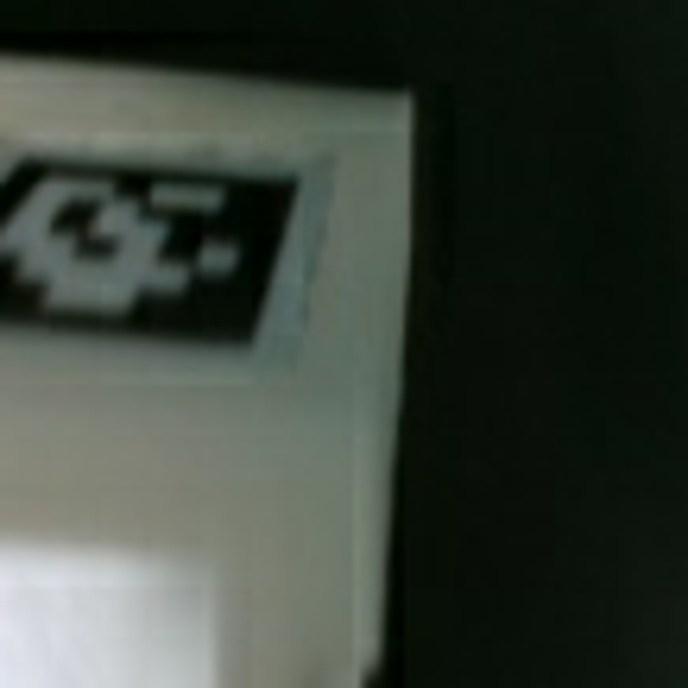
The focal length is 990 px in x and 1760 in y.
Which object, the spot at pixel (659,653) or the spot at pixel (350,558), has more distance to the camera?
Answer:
the spot at pixel (659,653)
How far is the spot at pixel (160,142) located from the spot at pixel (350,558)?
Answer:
3.6 centimetres
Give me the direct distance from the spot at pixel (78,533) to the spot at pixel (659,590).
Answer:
6.4 centimetres
